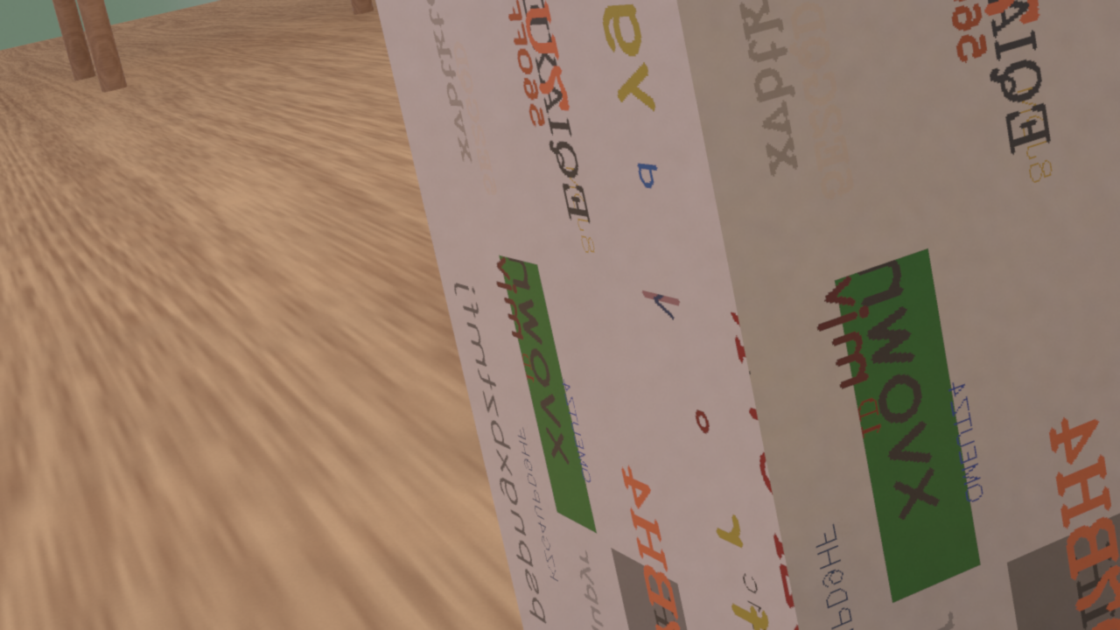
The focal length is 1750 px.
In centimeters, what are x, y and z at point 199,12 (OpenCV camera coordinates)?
(-80.9, -67.9, 393.8)

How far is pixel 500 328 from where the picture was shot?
0.258 metres

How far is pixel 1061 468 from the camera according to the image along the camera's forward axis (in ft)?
0.702

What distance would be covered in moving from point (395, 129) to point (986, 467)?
826 millimetres

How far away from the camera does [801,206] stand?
0.633ft

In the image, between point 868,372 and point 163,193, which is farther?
point 163,193

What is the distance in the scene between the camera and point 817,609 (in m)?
0.201

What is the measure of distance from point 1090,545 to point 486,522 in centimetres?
15.2

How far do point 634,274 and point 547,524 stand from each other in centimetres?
6.5

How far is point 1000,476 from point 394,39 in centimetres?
11.1

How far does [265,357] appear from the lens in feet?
1.721

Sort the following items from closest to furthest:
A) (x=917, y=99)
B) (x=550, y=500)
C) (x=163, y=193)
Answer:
1. (x=917, y=99)
2. (x=550, y=500)
3. (x=163, y=193)

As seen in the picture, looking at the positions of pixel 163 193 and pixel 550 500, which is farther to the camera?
pixel 163 193

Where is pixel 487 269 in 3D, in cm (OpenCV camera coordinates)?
(-1.1, -0.7, 25.5)

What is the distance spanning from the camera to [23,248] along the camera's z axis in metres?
0.860

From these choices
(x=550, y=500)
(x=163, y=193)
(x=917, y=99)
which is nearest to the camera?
(x=917, y=99)

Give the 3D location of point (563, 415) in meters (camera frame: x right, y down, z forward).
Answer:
(0.000, 0.014, 0.246)

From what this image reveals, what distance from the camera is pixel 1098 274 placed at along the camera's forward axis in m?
0.213

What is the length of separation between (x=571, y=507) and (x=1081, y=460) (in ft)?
0.241

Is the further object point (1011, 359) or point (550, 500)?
point (550, 500)

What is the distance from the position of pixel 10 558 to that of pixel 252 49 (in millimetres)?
1769

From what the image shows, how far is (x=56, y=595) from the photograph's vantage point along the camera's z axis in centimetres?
35.8

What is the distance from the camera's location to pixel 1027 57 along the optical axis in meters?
0.204
